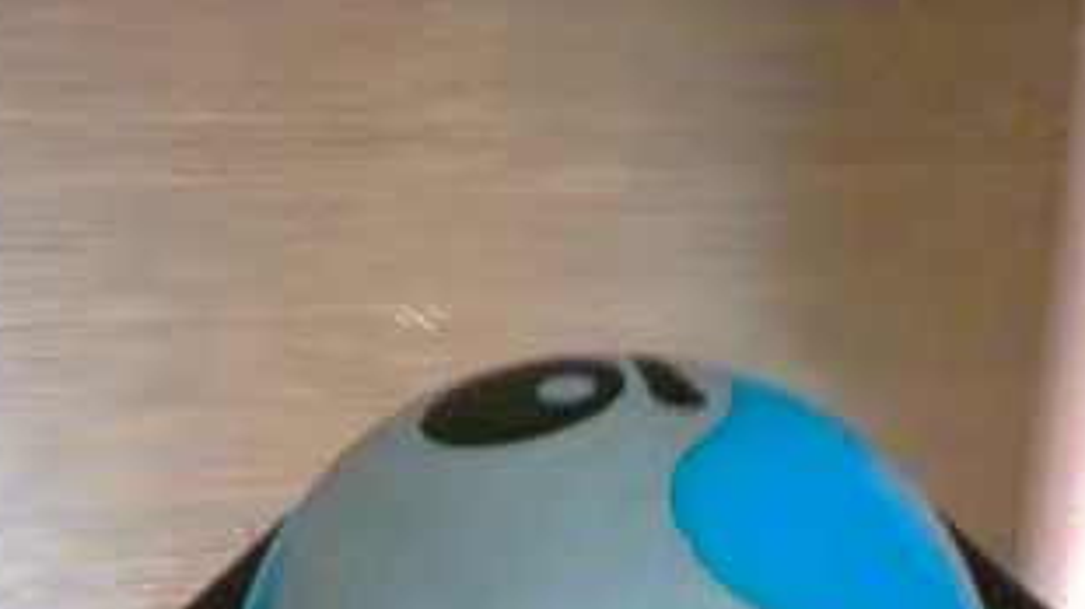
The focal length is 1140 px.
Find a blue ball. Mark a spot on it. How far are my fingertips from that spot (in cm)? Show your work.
Where the fingertips would meet: pixel (611, 555), depth ≈ 9.5 cm
Blue ball: pixel (614, 582), depth ≈ 6.6 cm
Forward = object depth - fingertip depth = 6.6 - 9.5 = -2.9 cm
Right of the fingertips ≈ 0.0 cm
Down from the fingertips ≈ -0.9 cm
Straight-line distance = sqrt(forward^2 + right^2 + down^2) = sqrt((-2.9)^2 + 0.0^2 + (-0.9)^2) = 3.0 cm
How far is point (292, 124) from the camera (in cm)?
15.0
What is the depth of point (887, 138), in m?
0.164
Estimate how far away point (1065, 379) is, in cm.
18.3
